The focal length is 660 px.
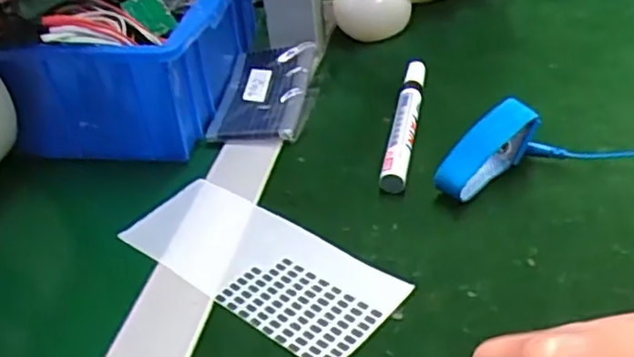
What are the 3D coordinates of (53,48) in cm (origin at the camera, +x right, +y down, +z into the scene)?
(-15.5, -7.6, 39.1)

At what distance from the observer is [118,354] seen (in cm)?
30.9

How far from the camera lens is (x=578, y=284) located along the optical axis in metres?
0.321

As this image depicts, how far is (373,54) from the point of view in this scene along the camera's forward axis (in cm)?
54.3

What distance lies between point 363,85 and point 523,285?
0.229 metres

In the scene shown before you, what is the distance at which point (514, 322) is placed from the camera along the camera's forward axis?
1.003 ft

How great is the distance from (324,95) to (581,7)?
254 millimetres

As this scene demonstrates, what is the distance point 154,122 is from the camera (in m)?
0.421

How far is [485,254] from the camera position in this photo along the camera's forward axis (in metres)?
0.342

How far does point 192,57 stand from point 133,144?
0.069m

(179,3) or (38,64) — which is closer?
(38,64)

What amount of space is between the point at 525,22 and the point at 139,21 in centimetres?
31.9

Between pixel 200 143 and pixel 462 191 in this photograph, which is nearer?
pixel 462 191

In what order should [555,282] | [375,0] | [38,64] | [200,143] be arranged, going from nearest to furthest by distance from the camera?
[555,282] < [38,64] < [200,143] < [375,0]

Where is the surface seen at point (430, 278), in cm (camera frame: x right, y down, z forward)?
(5.7, 5.0, 33.2)

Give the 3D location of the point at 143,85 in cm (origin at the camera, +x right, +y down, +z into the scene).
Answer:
(-10.5, -5.7, 40.2)

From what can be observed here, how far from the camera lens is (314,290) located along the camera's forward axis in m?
0.330

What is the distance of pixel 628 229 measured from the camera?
0.347 metres

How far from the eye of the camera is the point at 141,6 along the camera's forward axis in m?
0.447

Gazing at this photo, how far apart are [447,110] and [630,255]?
0.544ft

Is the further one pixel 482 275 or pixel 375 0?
pixel 375 0

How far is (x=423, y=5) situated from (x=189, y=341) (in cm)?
37.4

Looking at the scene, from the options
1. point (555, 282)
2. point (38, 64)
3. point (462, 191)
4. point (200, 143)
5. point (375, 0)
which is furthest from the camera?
point (375, 0)
